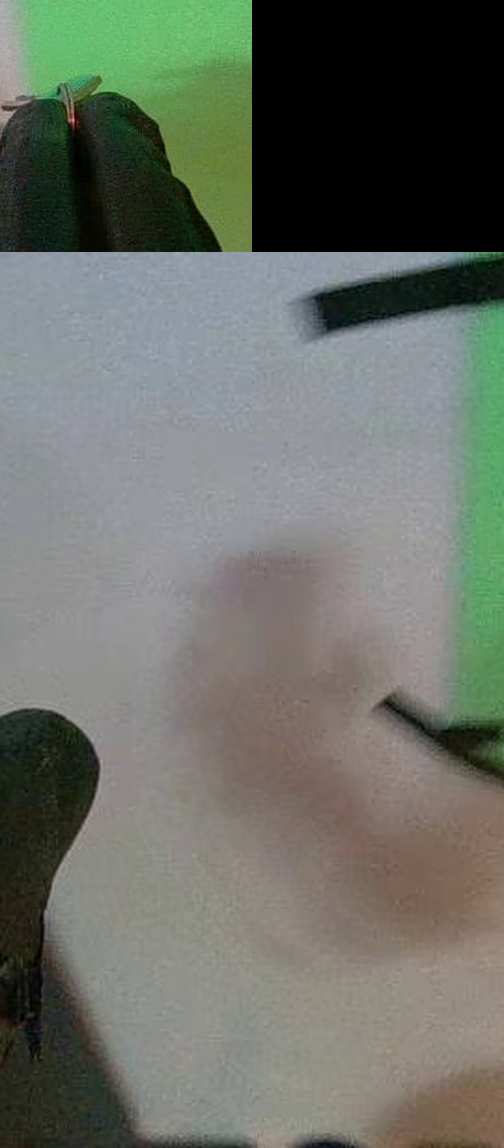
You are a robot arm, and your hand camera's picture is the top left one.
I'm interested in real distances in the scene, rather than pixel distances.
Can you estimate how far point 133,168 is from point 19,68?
About 26.6 centimetres
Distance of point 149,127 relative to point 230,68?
About 15.1 centimetres
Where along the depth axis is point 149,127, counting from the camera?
About 9.2 centimetres
